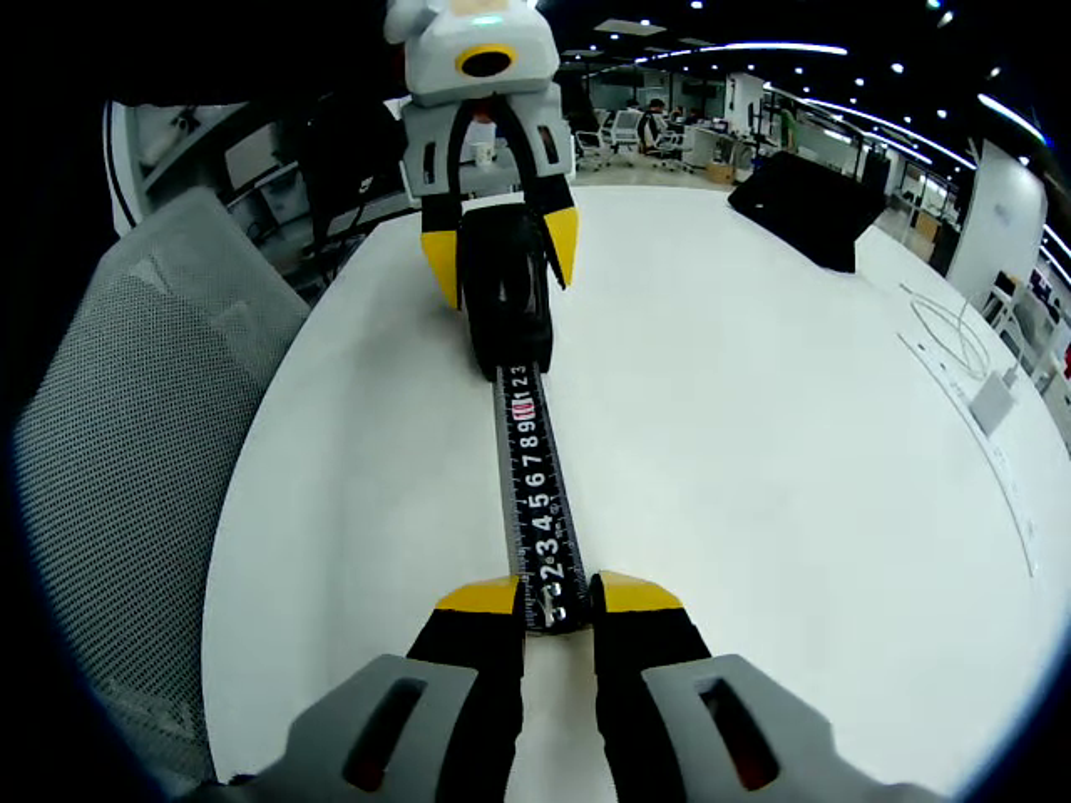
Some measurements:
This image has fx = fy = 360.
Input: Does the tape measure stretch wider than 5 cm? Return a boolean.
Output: false
